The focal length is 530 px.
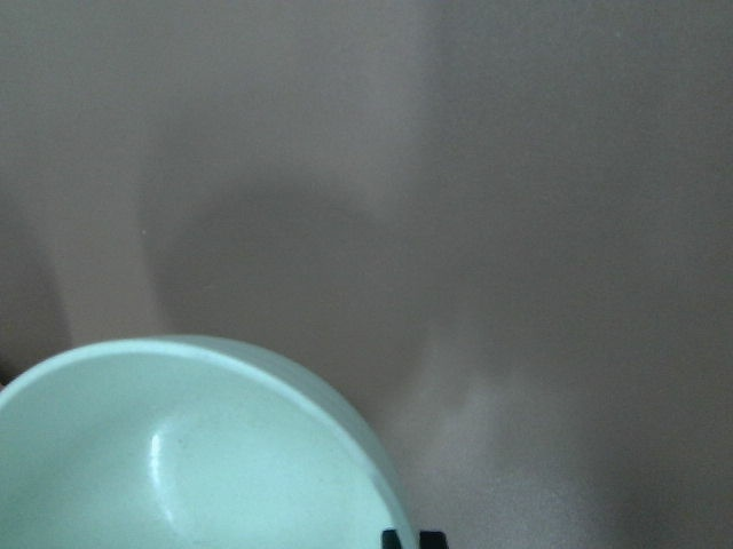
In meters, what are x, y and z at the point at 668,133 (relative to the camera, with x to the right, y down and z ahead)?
(0.096, -0.045, 0.168)

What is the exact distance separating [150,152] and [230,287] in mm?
65

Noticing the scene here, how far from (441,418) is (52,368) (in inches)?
5.45

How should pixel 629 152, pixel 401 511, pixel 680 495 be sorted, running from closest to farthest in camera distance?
pixel 401 511 < pixel 629 152 < pixel 680 495

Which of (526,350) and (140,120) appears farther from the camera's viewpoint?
(140,120)

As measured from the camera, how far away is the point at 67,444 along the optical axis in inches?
6.98

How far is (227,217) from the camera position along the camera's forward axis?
0.720 feet

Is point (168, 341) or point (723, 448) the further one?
point (723, 448)

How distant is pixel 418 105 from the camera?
18.8 centimetres

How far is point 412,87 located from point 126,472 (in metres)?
0.172

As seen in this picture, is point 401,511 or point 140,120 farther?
point 140,120

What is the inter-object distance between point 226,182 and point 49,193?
3.52 inches

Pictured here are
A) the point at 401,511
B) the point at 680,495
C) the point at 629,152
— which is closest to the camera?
the point at 401,511

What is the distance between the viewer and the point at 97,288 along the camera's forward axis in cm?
24.5

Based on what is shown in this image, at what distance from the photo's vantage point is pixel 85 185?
0.762 ft

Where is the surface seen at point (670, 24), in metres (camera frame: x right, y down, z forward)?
(0.093, -0.076, 0.162)

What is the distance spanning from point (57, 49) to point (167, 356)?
0.149m

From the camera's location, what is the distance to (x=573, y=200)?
181 mm

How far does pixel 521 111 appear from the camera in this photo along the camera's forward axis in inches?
7.03

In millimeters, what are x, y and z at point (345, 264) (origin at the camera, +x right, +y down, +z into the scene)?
(-8, -3, 208)

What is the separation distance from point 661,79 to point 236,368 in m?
0.159

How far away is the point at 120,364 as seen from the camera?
167 millimetres

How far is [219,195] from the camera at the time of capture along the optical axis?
0.217 m
